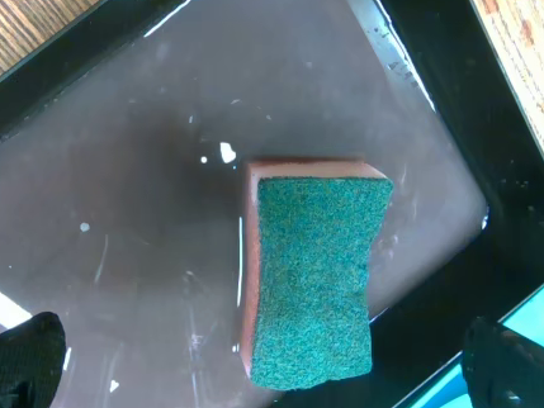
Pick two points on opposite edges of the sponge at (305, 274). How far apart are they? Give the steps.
Physical span: about 5.0 cm
Edges: (247, 272), (367, 277)
Span in the image = sqrt((367 - 247)^2 + (277 - 272)^2) = 120 px
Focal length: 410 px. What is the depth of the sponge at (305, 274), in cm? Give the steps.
Depth = focal length * physical span / span in the image = 410 * 5.0 / 120 = 17.1 cm
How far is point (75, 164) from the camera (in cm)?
16.1
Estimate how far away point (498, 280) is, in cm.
18.8
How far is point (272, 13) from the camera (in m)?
0.17
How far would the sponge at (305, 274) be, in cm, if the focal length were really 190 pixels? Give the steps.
Depth = focal length * physical span / span in the image = 190 * 5.0 / 120 = 7.9 cm
